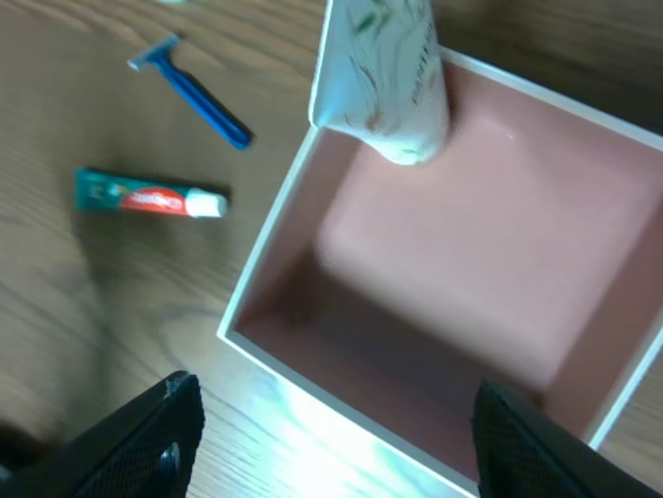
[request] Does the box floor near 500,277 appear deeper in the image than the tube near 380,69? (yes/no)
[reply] Yes
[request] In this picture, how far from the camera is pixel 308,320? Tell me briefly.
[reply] Roughly 33.7 centimetres from the viewpoint.
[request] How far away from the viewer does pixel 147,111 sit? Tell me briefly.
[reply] Approximately 36.9 centimetres.
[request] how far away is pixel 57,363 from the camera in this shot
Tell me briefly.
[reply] That's 40.6 centimetres.
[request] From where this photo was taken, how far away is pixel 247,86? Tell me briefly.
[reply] It's 34.5 centimetres away.
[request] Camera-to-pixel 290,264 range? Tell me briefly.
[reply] About 30.7 centimetres from the camera.
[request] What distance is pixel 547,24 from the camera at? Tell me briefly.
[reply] Approximately 28.6 centimetres.
